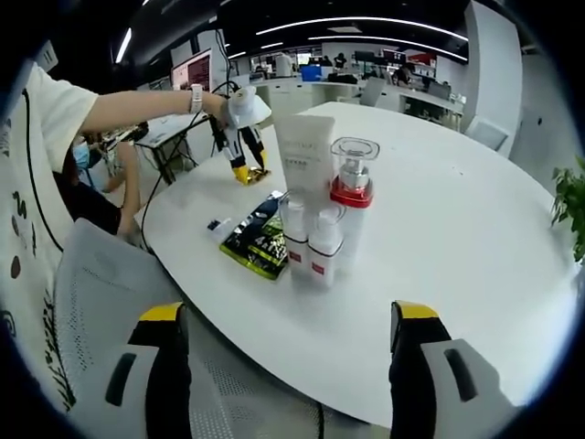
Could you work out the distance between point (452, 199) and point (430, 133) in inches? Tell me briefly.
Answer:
19.6 in or so.
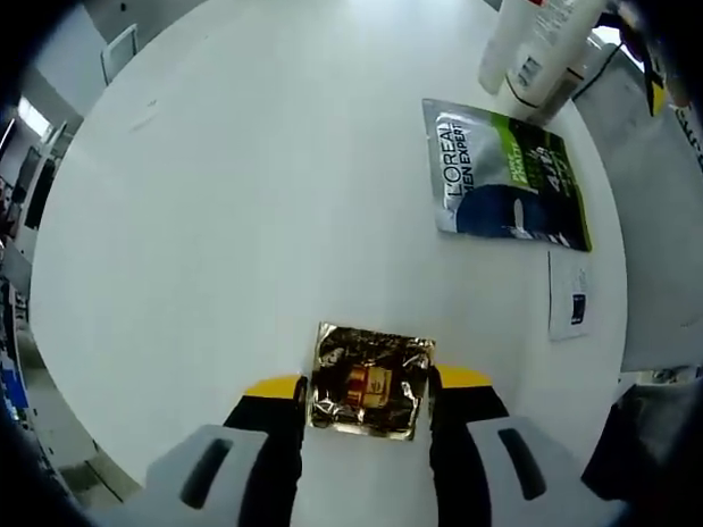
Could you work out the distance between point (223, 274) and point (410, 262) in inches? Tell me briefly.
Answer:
4.5 in or so.
